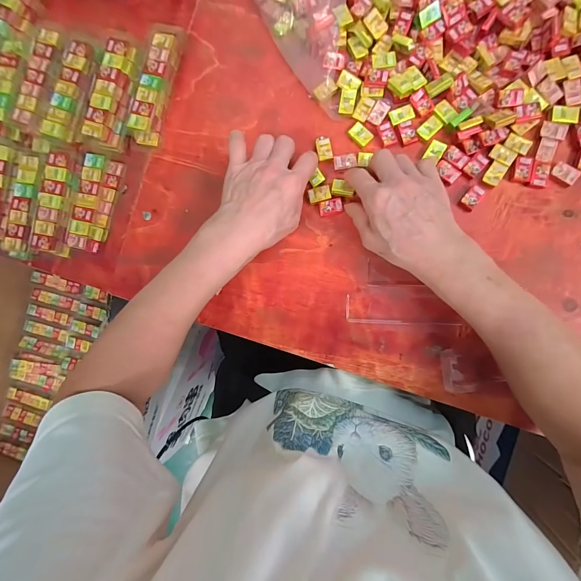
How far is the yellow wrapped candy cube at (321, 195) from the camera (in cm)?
35.9
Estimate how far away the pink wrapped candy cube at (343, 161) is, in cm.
35.7
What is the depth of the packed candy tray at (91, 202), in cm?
39.1
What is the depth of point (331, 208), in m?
0.355
